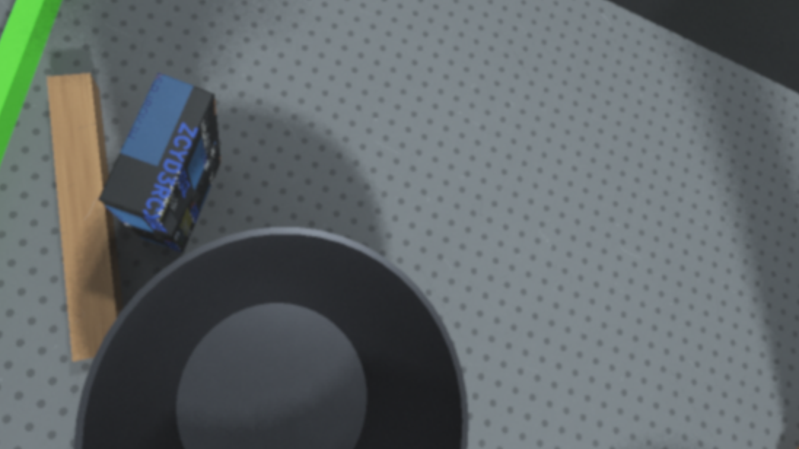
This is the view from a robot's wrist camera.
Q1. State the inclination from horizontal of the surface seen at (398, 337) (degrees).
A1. 65

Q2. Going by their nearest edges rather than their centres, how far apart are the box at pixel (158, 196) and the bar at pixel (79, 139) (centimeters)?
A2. 1.4

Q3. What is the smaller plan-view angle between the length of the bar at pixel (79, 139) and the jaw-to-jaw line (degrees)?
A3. 79

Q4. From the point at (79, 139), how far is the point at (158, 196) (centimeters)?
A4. 11.1

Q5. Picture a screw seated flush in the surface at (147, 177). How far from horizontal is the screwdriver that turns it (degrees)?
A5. 90

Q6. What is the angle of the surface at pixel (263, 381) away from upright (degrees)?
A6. 90

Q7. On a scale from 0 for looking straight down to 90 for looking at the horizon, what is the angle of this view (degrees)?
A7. 19

